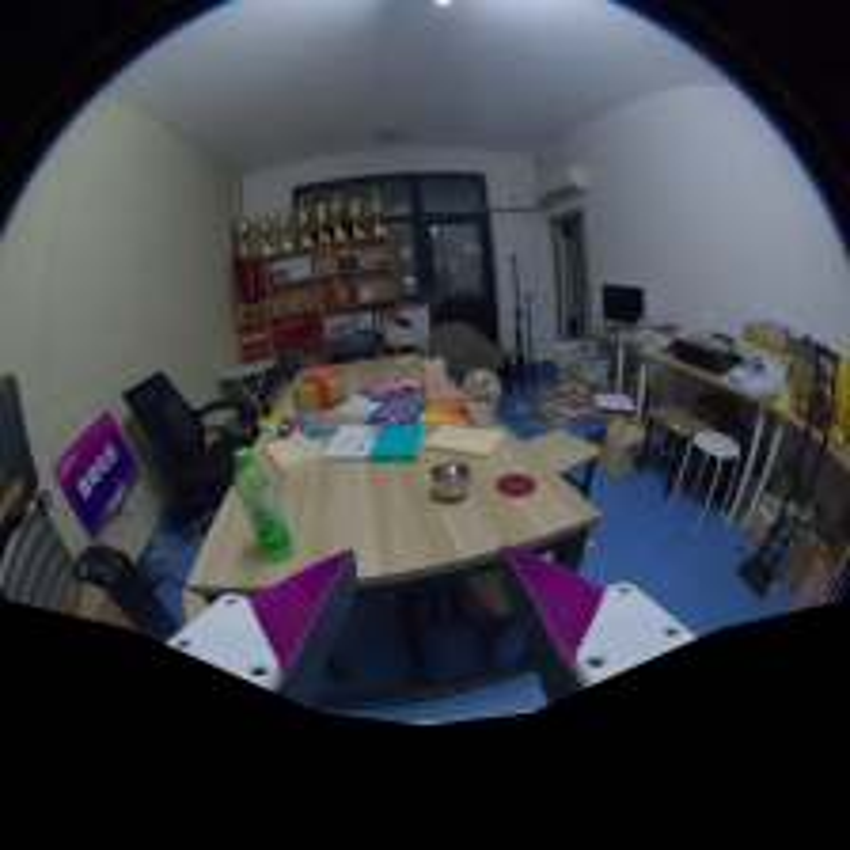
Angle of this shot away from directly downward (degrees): 67°
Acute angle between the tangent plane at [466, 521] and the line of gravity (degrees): 90°
